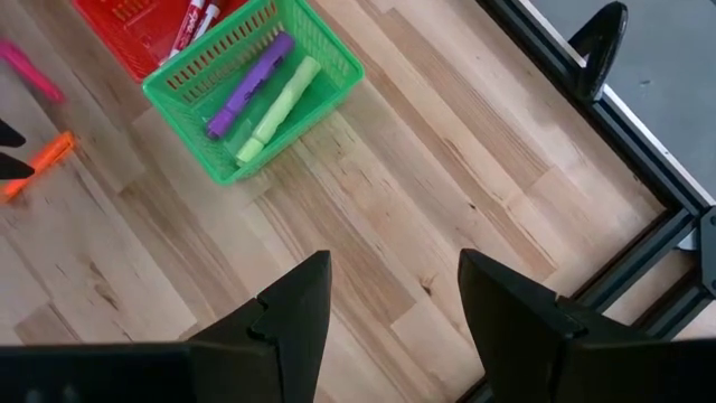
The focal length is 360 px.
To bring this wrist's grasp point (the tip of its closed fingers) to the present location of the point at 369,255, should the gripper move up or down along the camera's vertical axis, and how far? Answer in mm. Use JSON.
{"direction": "down", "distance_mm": 32}

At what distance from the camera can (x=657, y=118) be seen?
1.247 metres

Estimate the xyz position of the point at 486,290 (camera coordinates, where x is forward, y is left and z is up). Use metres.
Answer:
(0.086, -0.029, -0.021)

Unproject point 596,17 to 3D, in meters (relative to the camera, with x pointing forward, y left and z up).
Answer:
(0.356, -0.231, 0.182)

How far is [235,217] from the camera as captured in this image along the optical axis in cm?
33.9

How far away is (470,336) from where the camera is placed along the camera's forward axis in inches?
12.93

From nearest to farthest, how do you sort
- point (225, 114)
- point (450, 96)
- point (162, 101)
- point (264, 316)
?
1. point (264, 316)
2. point (162, 101)
3. point (225, 114)
4. point (450, 96)

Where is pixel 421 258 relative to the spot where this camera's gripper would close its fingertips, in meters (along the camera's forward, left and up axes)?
(0.227, -0.043, -0.034)

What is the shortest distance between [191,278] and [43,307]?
0.136 metres

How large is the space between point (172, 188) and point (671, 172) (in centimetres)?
46.5

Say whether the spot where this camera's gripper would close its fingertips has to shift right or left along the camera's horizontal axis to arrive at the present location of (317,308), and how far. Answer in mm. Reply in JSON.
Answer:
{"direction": "left", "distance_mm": 21}

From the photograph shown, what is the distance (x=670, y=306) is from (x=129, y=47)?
54.0cm

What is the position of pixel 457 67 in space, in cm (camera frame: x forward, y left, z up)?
(36.0, -9.3, 13.3)

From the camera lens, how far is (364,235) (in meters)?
0.338

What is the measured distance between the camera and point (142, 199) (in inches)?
13.34

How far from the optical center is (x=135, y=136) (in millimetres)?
346

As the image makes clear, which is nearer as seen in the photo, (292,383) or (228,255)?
(292,383)

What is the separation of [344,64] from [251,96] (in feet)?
0.314

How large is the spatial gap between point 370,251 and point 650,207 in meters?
0.273

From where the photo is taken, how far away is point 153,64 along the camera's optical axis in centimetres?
35.0

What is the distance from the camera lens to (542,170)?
0.348m

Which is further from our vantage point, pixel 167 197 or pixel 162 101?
pixel 167 197

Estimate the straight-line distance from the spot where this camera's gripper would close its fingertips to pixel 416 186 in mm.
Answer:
241

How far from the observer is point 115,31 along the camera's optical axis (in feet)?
1.074

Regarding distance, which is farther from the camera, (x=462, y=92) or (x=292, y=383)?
(x=462, y=92)

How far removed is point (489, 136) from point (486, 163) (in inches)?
1.11

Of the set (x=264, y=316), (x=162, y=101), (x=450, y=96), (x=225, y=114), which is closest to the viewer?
(x=264, y=316)
